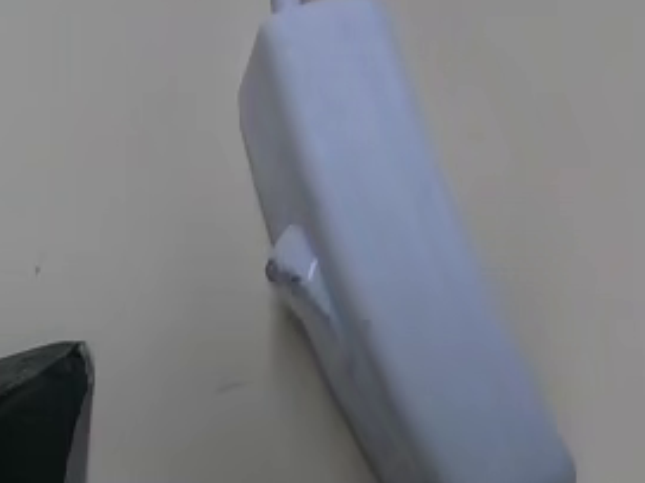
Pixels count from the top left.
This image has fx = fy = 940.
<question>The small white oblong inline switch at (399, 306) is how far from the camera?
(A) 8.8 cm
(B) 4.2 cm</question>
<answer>(A) 8.8 cm</answer>
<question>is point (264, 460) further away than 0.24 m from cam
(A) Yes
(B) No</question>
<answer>(B) No</answer>
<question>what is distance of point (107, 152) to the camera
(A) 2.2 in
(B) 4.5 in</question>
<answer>(B) 4.5 in</answer>
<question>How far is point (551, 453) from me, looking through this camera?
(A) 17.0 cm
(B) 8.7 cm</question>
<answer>(B) 8.7 cm</answer>
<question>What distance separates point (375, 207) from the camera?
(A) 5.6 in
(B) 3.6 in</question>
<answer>(B) 3.6 in</answer>
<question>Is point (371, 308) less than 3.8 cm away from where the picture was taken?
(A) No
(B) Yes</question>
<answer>(A) No</answer>
